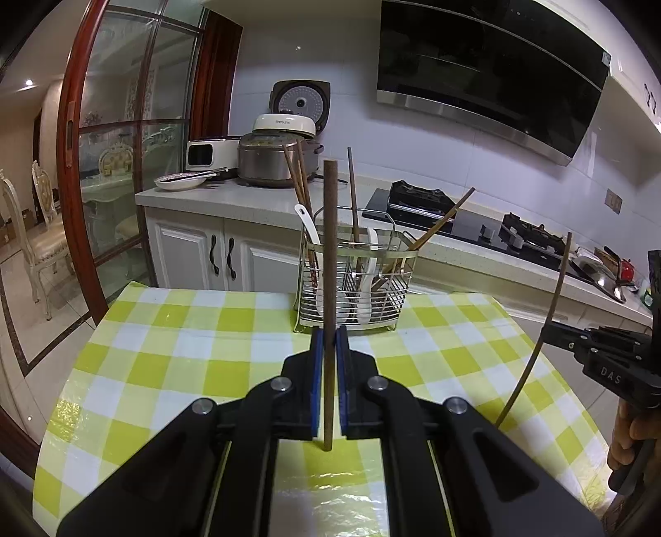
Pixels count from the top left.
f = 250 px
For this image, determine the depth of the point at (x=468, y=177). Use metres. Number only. 0.926
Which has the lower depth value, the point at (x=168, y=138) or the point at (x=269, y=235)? point at (x=269, y=235)
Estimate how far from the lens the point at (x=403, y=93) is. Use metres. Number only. 0.755
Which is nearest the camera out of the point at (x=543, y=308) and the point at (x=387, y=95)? point at (x=543, y=308)
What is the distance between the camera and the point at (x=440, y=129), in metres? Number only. 0.866
